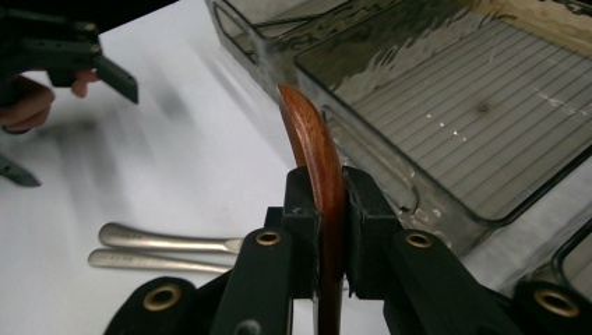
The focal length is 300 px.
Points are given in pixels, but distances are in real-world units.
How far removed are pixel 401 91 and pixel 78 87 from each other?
10.76 inches

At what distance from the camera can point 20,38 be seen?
22.0 centimetres

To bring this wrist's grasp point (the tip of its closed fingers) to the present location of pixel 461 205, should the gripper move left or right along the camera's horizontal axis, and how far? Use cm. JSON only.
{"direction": "right", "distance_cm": 6.1}

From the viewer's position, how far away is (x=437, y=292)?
0.052 m

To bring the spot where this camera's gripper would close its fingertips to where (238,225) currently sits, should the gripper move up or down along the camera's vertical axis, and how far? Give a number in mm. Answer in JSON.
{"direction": "down", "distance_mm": 36}

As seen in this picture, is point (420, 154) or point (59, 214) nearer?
point (420, 154)

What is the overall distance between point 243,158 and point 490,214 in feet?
0.608

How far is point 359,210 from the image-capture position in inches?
2.86

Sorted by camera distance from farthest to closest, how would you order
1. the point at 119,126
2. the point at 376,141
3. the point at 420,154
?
the point at 119,126, the point at 420,154, the point at 376,141

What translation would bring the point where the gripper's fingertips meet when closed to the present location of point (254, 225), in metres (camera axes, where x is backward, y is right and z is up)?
(-0.108, -0.038, -0.036)

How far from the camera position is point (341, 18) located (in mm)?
235

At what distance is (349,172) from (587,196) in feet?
0.645

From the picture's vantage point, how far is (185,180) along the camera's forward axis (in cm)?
25.4

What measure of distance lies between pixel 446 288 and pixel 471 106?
0.242 meters

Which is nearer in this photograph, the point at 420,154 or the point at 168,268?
the point at 168,268

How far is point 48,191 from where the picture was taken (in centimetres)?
26.9

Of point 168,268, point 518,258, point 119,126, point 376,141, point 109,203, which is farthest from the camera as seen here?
point 119,126

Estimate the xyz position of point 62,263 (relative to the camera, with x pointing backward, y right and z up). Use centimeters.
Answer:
(-22.8, -17.7, -7.3)

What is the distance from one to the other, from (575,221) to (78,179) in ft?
1.248

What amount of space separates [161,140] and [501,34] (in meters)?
0.346

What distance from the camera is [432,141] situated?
9.33 inches

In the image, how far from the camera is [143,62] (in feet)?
1.185

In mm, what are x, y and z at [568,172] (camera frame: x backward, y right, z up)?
(-131, 119, -2)

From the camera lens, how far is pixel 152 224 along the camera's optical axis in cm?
23.5

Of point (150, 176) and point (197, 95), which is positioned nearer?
point (150, 176)

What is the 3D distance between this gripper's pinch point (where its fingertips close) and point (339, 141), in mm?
99

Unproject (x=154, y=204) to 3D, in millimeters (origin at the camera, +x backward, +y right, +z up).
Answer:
(-245, -114, -30)
